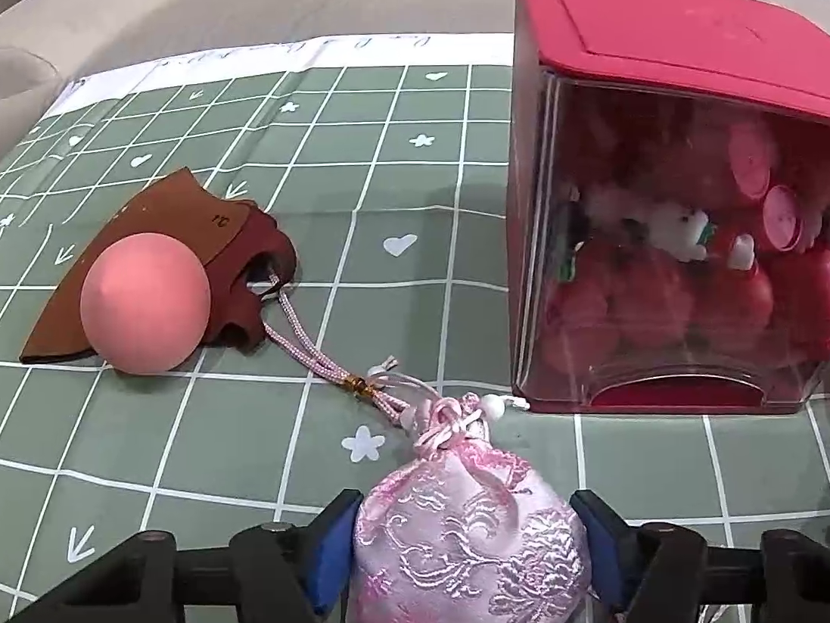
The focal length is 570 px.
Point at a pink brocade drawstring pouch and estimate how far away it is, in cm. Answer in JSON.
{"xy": [470, 582], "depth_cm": 10.9}
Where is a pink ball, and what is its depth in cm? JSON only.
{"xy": [144, 303], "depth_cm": 16.5}
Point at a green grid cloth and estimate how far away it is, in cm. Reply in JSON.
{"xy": [91, 469], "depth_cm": 16.5}
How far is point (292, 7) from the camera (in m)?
0.494
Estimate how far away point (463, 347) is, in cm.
20.2
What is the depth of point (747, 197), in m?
0.125
